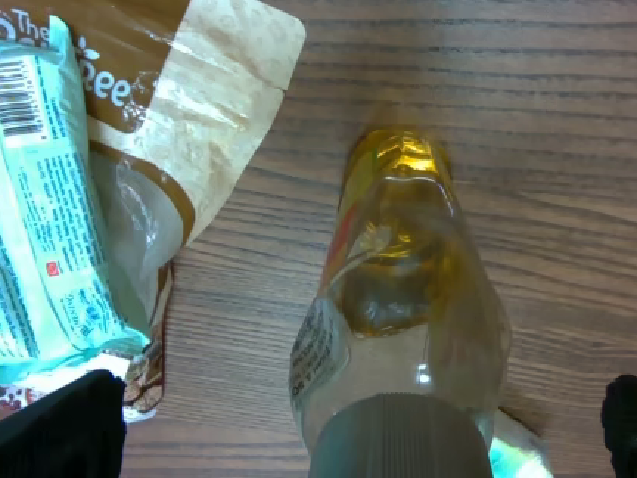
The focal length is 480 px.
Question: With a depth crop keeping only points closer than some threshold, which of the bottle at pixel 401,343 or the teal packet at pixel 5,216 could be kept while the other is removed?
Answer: the bottle

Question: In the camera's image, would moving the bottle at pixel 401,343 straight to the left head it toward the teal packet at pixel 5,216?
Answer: yes

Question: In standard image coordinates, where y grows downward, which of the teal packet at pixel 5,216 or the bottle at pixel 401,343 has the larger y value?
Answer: the bottle

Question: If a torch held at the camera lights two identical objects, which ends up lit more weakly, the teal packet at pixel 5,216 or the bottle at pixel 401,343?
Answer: the teal packet

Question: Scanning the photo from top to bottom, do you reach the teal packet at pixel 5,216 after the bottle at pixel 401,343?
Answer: no

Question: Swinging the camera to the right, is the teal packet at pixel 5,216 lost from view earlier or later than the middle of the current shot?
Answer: earlier

